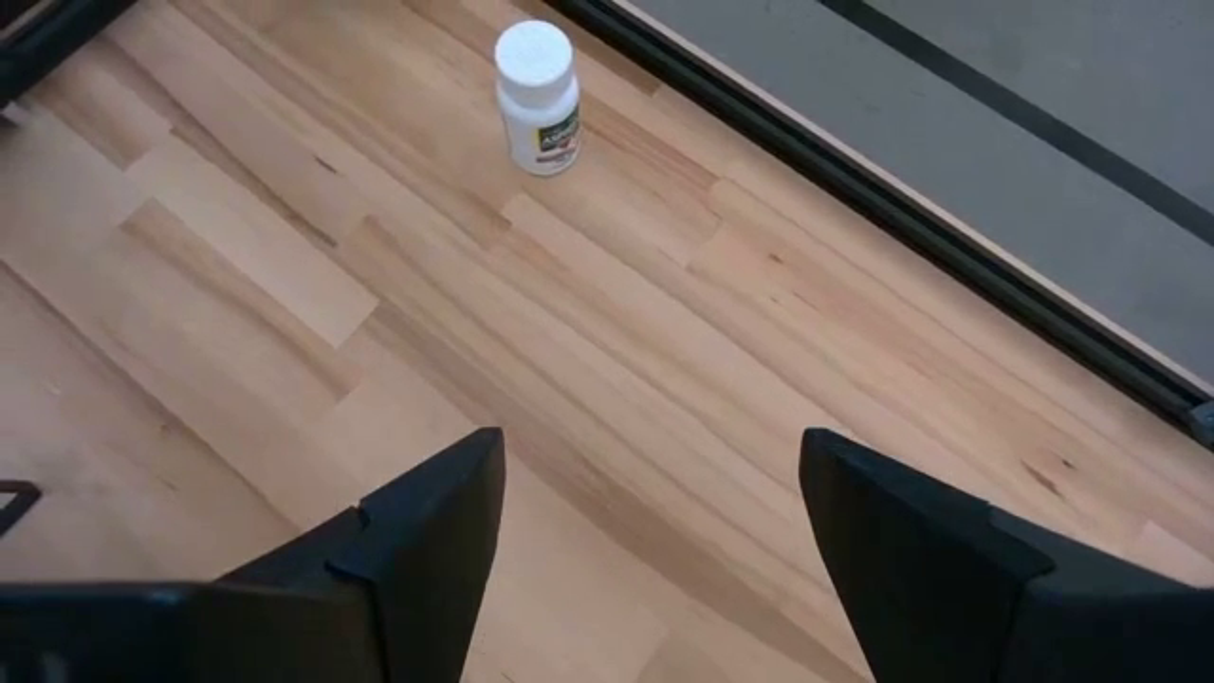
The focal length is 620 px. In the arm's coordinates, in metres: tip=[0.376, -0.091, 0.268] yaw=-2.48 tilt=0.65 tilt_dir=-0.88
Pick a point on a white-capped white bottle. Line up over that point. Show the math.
White-capped white bottle: at (537, 78)
Going straight down, the gripper lands at: (632, 506)
Offset right in the picture ≈ -0.052 m
Offset up in the picture ≈ 0.228 m
Picture right, in the arm's axes = (cos(yaw), sin(yaw)) = (cos(-2.48), sin(-2.48)) = (-0.789, -0.614)
Picture up, in the arm's axes = (-sin(yaw), cos(yaw)) = (0.614, -0.789)
Move = offset right × picture right + offset up × picture up = -0.052 × (-0.789, -0.614) + 0.228 × (0.614, -0.789) = (0.181, -0.148) m
Target = tip + move = (0.376, -0.091) + (0.181, -0.148) = (0.557, -0.239) m
Length of the move = √(0.181² + (-0.148)²) = 0.234 m
Lined up before moving (within 0.02 m)? 0.234 ≥ 0.02, so no
